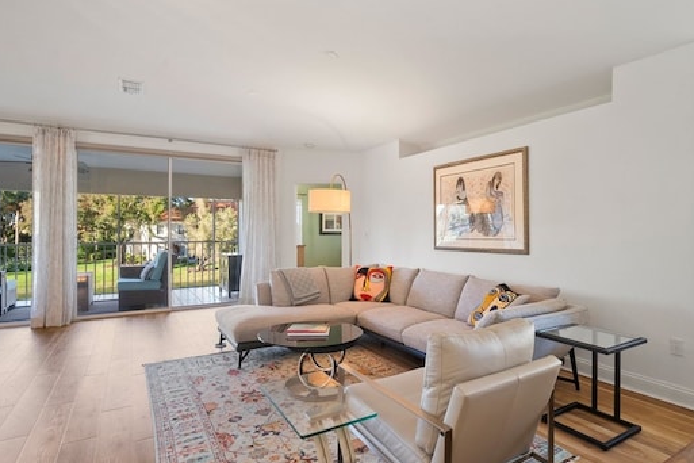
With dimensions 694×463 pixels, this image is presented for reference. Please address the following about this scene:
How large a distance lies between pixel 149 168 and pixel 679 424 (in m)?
6.69

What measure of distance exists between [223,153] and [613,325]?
18.5 ft

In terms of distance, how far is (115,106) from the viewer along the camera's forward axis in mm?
4329

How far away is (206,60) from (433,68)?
191 centimetres

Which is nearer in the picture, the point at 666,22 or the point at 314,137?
the point at 666,22

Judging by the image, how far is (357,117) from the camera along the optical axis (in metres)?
4.61

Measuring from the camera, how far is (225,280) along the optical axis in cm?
663

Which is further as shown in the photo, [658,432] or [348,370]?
[658,432]

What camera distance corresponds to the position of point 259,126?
5081 mm

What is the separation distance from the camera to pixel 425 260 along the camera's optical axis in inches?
201

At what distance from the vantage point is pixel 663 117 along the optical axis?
2763mm

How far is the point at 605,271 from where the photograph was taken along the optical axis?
312cm

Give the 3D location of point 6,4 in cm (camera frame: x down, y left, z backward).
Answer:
(-142, 213, -243)

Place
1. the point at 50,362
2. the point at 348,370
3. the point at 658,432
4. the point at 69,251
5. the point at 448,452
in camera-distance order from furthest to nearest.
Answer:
the point at 69,251, the point at 50,362, the point at 658,432, the point at 348,370, the point at 448,452

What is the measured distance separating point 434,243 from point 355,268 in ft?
3.67

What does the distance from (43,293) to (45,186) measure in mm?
1372

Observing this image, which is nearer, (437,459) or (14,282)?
(437,459)

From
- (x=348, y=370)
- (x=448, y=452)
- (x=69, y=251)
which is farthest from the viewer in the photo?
(x=69, y=251)

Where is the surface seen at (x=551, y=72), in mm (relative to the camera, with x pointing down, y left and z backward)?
(-1385, -1786, -3192)

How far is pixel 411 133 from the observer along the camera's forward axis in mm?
5267

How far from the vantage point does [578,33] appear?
101 inches

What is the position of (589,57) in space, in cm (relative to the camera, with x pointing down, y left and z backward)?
(-138, -193, -290)

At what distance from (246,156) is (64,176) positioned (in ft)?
7.93
